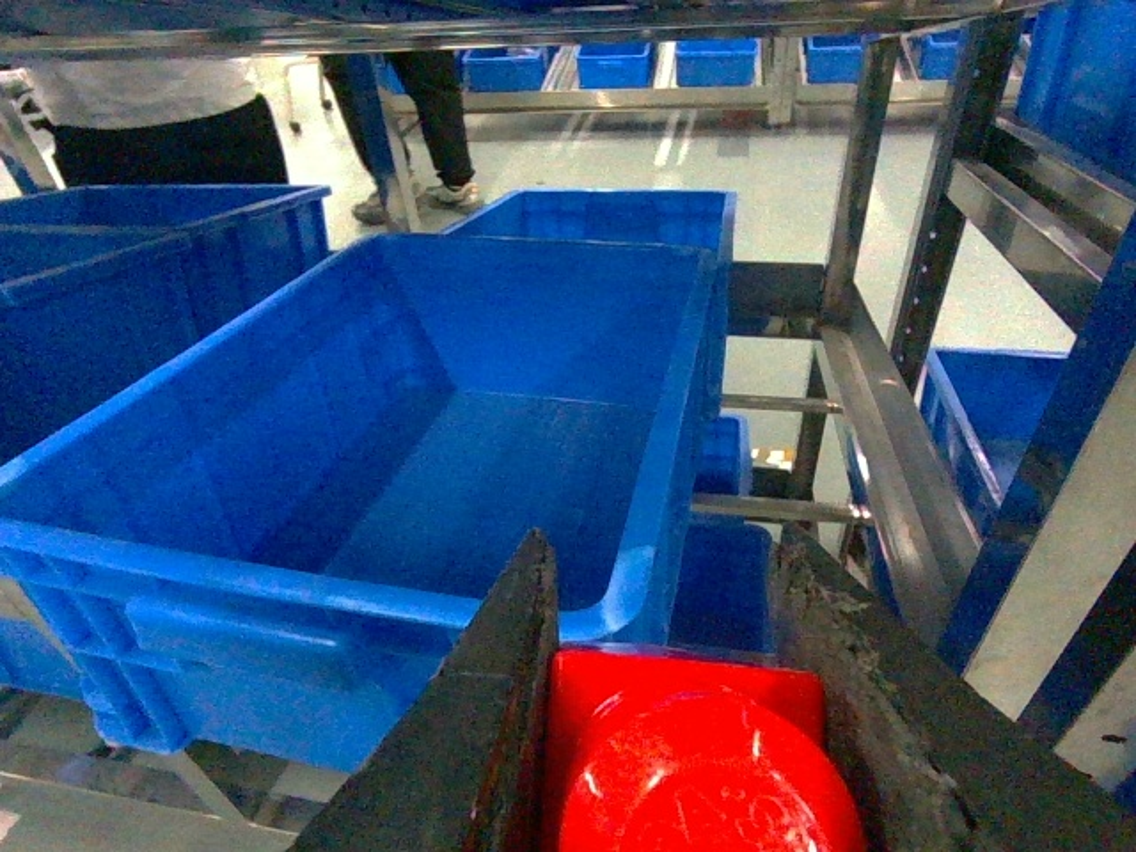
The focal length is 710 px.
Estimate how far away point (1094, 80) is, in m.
0.745
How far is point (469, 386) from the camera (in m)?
0.726
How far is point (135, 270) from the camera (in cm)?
73.4
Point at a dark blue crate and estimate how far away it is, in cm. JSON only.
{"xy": [258, 545], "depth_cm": 52.4}
